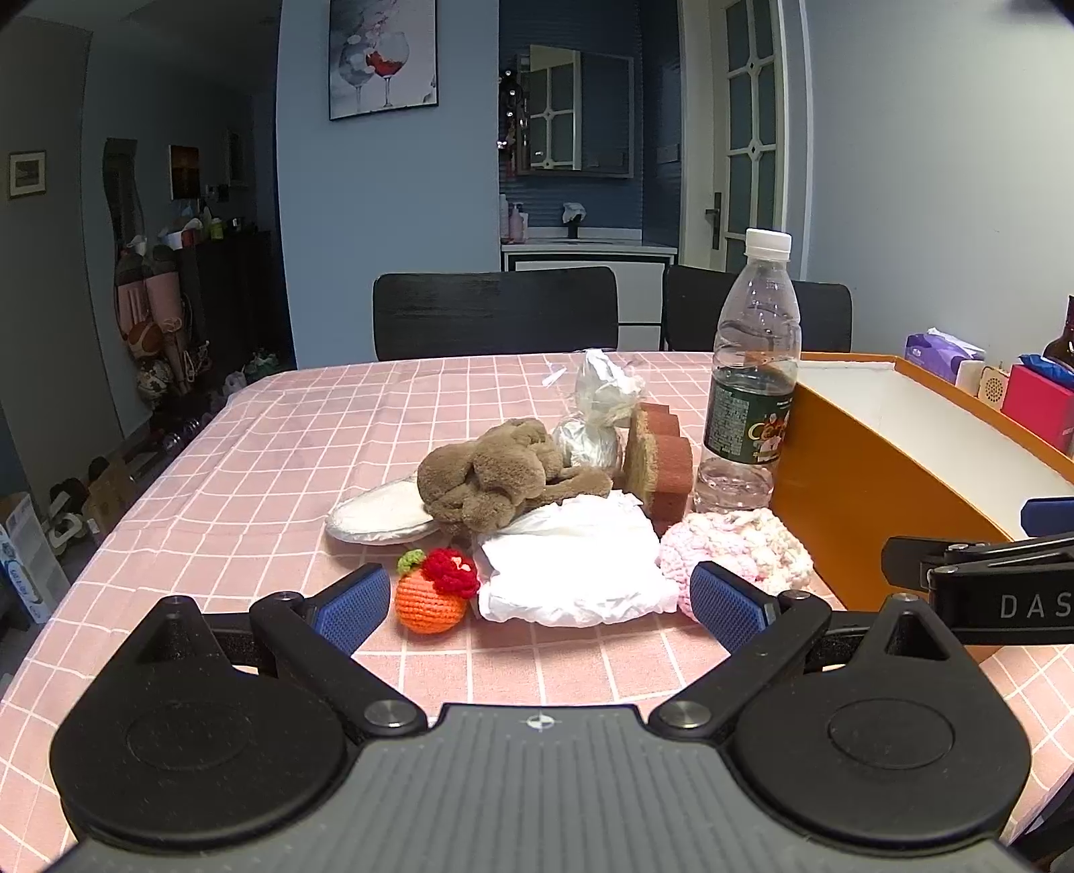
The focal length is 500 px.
The brown plush toy sits 28.0 cm from the camera.
From the image, the width of the white cloth near column 579, row 562 is estimated at 10.6 cm.
From the plastic bottle near column 758, row 332 to the crocheted orange ball near column 427, row 610 it is 26.2 cm.
